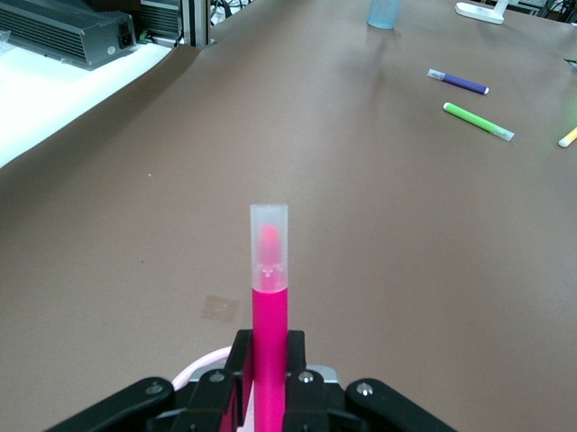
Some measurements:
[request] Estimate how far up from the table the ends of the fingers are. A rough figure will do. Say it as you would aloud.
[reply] one hundred nine millimetres
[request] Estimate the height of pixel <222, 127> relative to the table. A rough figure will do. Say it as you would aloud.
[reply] zero millimetres
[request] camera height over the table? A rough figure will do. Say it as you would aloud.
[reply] two hundred sixty-nine millimetres
